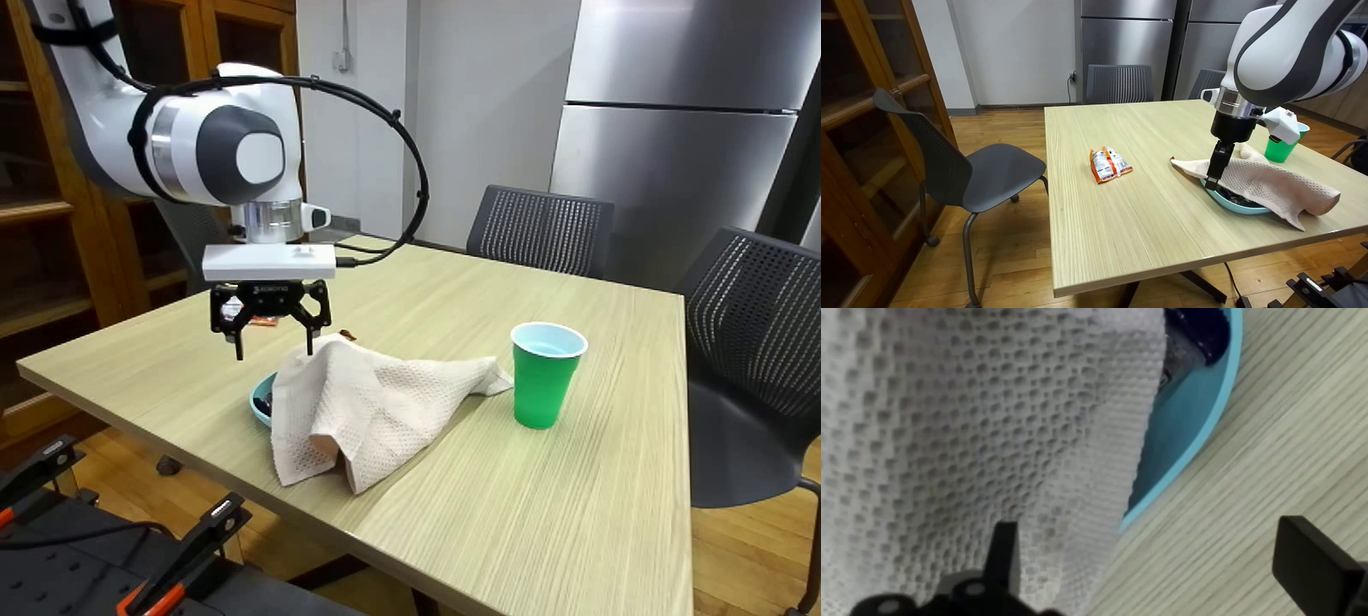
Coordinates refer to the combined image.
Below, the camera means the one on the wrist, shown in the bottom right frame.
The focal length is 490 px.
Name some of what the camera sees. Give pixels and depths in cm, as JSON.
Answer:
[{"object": "bowl", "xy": [1186, 411], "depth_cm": 18.6}, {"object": "hem", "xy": [1117, 428], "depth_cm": 16.2}, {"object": "cloth", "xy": [989, 416], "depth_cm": 14.4}]

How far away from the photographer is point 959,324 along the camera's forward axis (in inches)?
5.14

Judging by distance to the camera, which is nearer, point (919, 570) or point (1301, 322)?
point (919, 570)

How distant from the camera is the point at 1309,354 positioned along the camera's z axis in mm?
206

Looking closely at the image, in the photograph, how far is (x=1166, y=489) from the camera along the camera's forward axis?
0.710 ft

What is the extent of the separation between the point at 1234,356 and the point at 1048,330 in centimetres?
6.4

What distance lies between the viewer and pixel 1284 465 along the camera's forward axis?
21.9cm

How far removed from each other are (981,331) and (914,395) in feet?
0.10

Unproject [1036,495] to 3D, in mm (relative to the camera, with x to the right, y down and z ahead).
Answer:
(-20, 11, 167)

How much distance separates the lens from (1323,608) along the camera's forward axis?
138mm

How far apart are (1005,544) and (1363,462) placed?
0.545 feet

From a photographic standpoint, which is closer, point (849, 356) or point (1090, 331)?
point (849, 356)

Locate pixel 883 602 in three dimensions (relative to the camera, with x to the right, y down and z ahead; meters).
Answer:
(-0.047, 0.031, 0.105)

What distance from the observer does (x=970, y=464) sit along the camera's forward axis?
145 mm

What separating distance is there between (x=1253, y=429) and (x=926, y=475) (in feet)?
0.46

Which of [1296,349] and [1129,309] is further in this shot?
[1296,349]

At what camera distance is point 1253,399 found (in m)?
0.21

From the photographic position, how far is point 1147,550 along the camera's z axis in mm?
224
